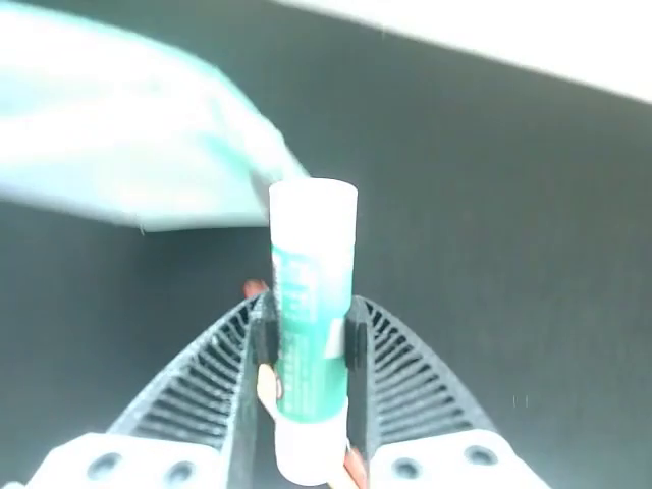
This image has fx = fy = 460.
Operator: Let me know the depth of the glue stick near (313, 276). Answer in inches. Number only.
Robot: 5.0
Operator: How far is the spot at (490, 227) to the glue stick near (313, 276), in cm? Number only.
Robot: 24.7
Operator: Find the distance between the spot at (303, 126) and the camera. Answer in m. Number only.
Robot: 0.388
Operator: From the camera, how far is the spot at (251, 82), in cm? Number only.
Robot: 41.4
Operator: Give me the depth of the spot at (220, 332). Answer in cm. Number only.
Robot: 12.0
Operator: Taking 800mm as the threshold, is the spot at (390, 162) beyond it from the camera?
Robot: No.
